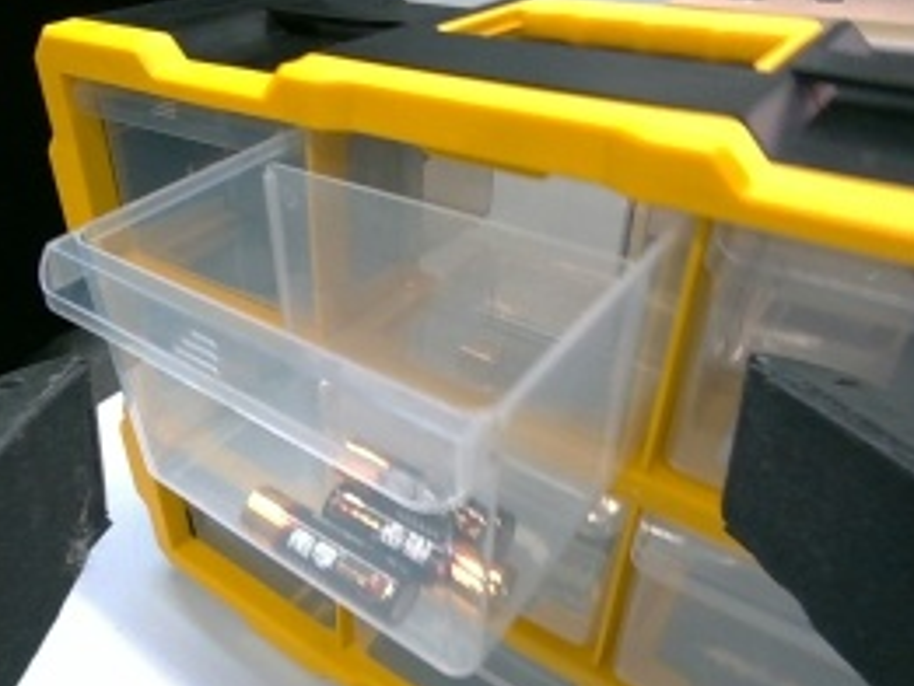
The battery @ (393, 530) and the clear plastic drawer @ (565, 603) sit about 13.9cm from each other.
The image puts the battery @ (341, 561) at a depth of 17.7cm.
